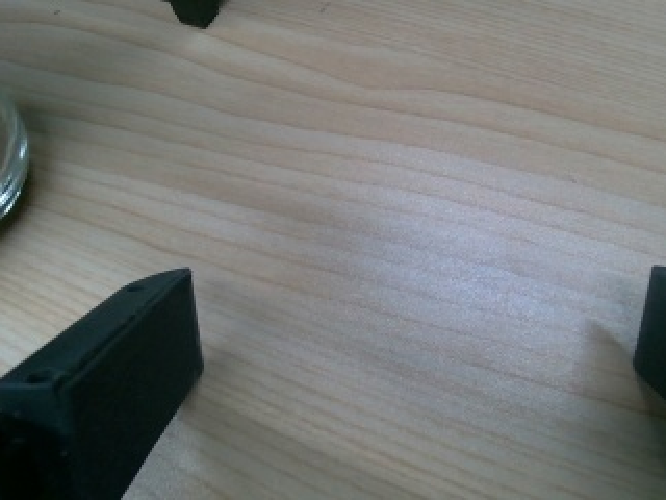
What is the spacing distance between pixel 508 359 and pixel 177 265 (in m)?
0.08

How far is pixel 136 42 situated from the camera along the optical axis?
149mm

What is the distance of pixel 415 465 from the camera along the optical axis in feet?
0.28

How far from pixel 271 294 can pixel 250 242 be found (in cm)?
1.5

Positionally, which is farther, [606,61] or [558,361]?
[606,61]

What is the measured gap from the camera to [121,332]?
0.06 m

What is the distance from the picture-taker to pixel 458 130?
0.402ft

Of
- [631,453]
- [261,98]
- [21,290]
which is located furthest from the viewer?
[261,98]

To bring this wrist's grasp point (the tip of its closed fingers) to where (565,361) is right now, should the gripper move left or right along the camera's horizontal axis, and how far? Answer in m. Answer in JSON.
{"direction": "right", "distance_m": 0.031}

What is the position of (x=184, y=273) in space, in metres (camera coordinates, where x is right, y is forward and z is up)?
(-0.025, 0.079, -0.004)

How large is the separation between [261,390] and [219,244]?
0.04 meters

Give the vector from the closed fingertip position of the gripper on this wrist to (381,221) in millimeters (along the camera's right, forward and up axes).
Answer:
(-6, 0, 13)

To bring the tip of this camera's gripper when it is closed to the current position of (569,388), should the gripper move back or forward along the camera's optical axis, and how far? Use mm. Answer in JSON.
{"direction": "back", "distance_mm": 21}

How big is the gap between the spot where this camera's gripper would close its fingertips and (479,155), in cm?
3.9

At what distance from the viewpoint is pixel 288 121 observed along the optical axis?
0.13 metres

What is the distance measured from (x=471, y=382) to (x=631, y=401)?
33mm

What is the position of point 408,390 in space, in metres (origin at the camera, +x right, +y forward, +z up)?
(0.016, 0.093, -0.029)

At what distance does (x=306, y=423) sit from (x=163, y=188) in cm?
7.0

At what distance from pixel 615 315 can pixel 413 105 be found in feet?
0.25

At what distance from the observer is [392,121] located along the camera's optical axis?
126mm

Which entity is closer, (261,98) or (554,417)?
(554,417)

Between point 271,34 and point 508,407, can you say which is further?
point 271,34

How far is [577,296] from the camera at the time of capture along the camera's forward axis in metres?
0.10

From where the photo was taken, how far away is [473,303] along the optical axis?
100 millimetres

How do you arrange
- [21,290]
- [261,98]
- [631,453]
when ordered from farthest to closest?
[261,98], [21,290], [631,453]

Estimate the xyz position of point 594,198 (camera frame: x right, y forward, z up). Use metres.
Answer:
(0.066, 0.109, 0.013)

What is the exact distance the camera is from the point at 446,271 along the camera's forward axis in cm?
10.4
